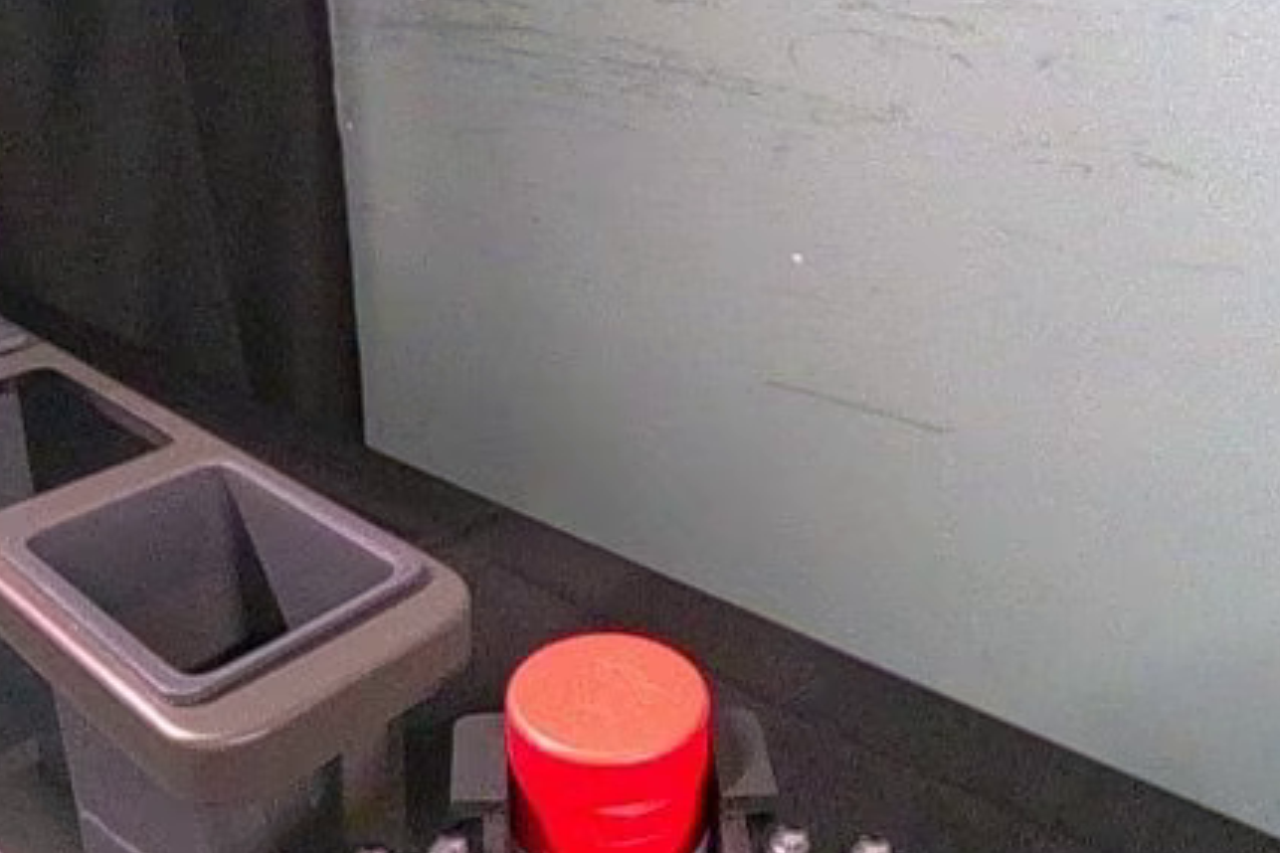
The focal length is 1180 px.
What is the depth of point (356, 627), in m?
0.20
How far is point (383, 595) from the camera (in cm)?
20.3
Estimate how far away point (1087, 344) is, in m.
0.66
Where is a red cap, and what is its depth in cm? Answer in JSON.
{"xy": [610, 735], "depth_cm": 13.2}
